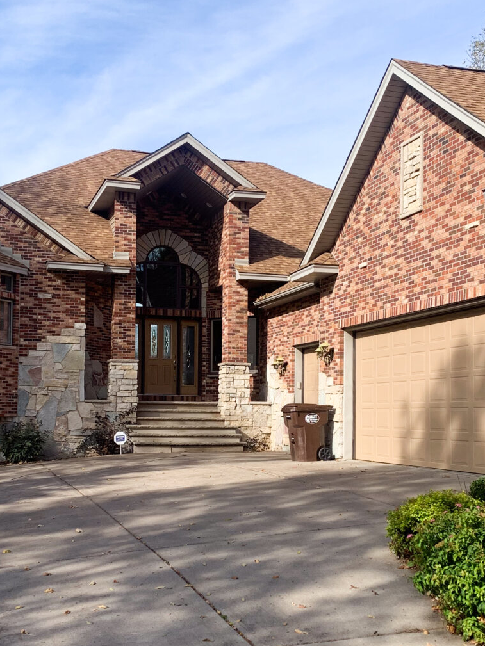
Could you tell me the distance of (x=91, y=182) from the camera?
23658mm

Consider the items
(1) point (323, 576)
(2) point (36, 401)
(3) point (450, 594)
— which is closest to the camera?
(3) point (450, 594)

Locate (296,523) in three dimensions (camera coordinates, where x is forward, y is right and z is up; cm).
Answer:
(882, 59, -219)

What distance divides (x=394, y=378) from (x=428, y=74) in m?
5.19

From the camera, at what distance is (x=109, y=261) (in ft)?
63.8

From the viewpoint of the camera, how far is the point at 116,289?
64.6ft

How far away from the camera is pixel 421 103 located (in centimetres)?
1434

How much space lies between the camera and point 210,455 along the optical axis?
17.3m

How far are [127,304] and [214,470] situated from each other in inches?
273

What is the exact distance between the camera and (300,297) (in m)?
19.0

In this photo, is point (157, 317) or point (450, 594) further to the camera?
point (157, 317)

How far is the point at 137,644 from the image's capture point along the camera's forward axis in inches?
208

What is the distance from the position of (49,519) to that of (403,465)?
7.18m

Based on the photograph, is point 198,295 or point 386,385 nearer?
point 386,385

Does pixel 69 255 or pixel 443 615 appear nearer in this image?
pixel 443 615

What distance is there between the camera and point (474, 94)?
1345 centimetres

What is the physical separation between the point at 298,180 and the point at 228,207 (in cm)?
727

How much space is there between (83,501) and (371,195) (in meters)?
8.37

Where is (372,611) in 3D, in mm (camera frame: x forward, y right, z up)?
(5921, 964, -2139)

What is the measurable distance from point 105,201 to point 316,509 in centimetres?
1318

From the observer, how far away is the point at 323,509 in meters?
9.62

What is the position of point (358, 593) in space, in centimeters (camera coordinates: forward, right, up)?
(632, 92, -213)

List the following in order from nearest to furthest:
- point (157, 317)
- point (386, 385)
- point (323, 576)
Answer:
1. point (323, 576)
2. point (386, 385)
3. point (157, 317)
